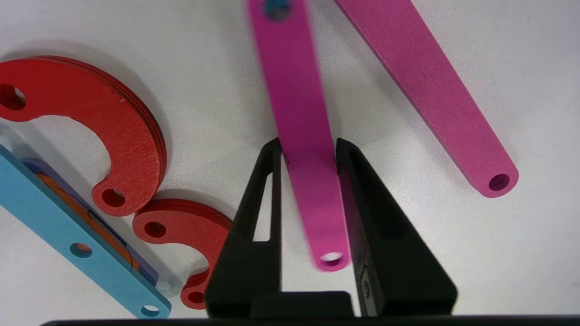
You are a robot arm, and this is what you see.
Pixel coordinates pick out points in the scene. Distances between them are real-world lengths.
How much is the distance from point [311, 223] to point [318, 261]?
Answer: I'd say 22 millimetres.
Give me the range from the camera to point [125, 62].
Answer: 107 millimetres, roughly.
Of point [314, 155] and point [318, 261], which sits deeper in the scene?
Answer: Point [318, 261] is deeper.
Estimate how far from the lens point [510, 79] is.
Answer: The depth is 115 millimetres.
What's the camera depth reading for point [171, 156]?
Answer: Looks like 126 millimetres.
